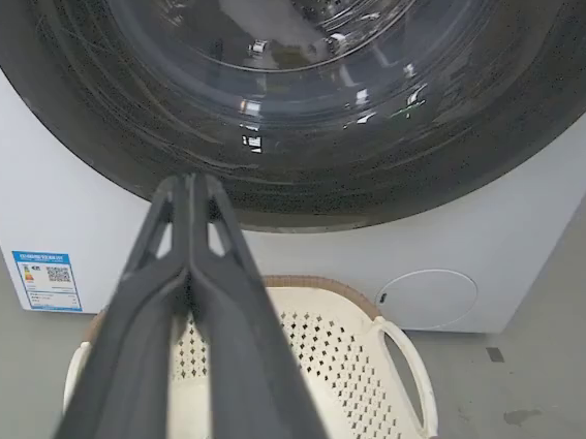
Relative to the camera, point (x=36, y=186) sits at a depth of forty-nine centimetres.
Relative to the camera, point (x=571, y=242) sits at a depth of eighty-eight centimetres.
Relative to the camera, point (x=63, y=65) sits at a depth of thirty-eight centimetres.
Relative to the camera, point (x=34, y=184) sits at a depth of forty-nine centimetres.
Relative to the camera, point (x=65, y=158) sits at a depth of forty-seven centimetres.
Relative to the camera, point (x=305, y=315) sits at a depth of fifty-nine centimetres.
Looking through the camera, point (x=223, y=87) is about forty-five centimetres away.
